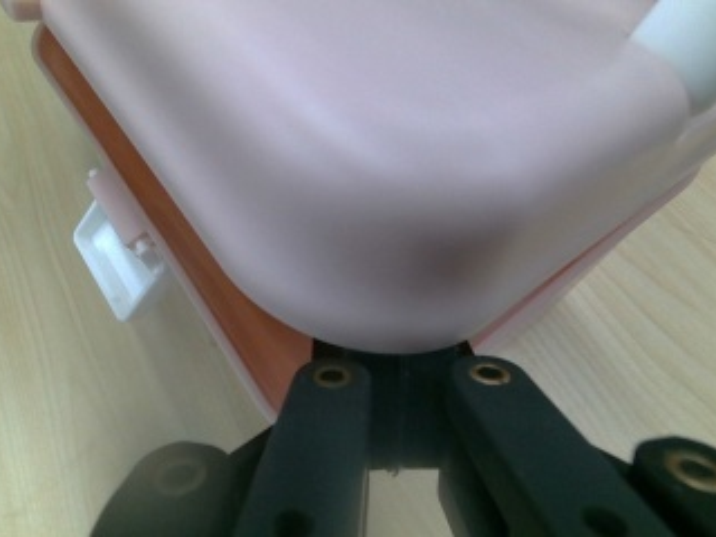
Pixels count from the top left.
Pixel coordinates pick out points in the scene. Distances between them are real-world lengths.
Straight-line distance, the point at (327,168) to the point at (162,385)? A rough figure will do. 9 inches.
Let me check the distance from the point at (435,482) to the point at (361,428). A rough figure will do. 8 inches.
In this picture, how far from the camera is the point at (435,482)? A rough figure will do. 9 inches.
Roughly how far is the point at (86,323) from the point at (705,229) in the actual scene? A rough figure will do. 14 inches.
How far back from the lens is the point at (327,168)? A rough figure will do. 3 inches.
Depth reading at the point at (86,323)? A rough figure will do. 11 inches.
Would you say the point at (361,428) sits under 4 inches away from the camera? Yes.
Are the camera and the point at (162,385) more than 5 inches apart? Yes.
